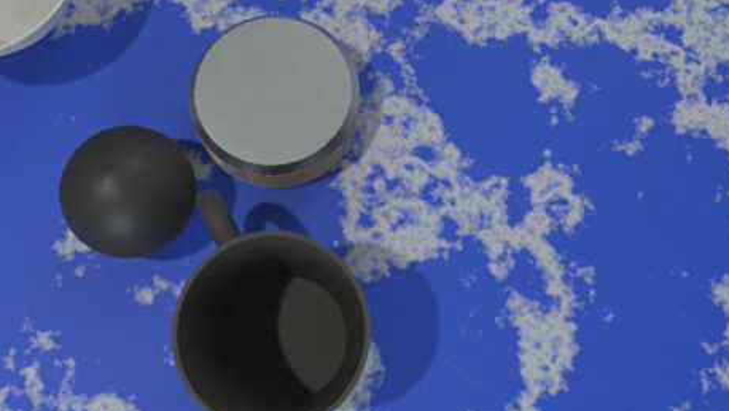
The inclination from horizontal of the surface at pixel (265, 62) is 0 deg.
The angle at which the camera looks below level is 78 deg.
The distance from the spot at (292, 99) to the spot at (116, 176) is 4 inches.
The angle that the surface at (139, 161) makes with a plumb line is 65 deg.
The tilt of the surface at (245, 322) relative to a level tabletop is 0 deg.
